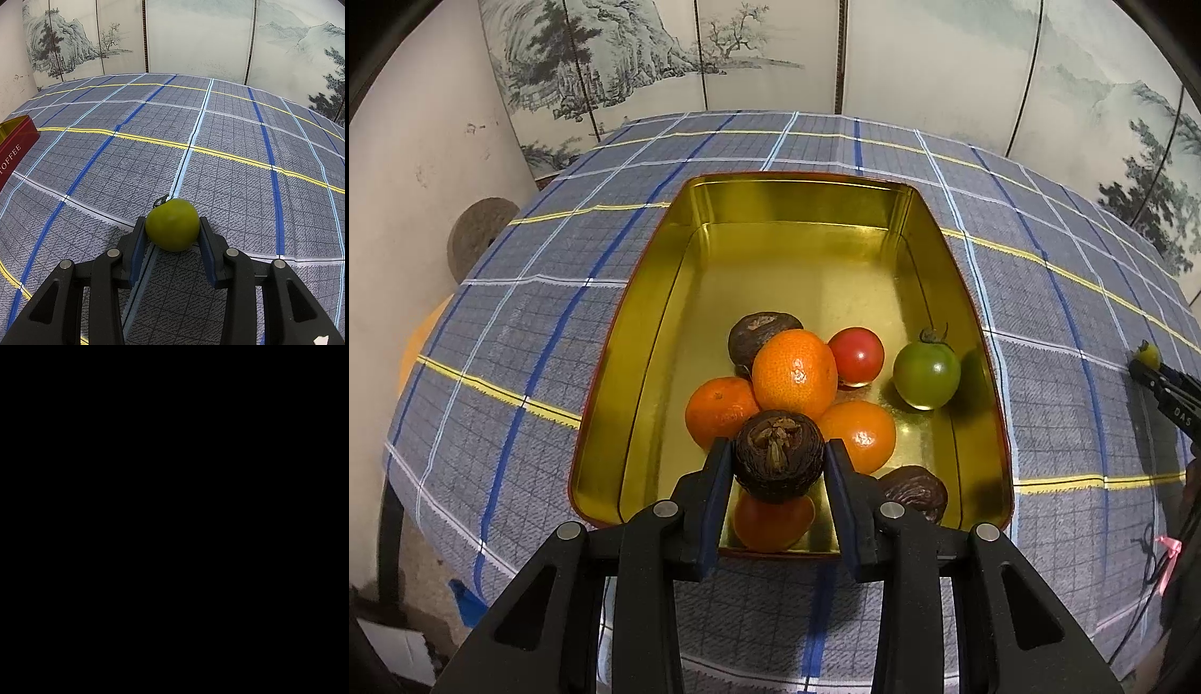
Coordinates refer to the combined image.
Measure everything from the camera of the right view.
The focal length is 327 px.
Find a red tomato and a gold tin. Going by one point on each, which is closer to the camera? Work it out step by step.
Red tomato: pixel (857, 356), depth ≈ 15.9 cm
Gold tin: pixel (647, 341), depth ≈ 18.3 cm
Comparison: 15.9 < 18.3
Answer: red tomato
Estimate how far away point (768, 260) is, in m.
0.232
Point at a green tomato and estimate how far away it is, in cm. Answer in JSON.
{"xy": [927, 375], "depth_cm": 14.8}
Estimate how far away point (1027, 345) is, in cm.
19.1
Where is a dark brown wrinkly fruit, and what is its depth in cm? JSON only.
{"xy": [779, 461], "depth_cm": 10.4}
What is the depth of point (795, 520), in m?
0.119
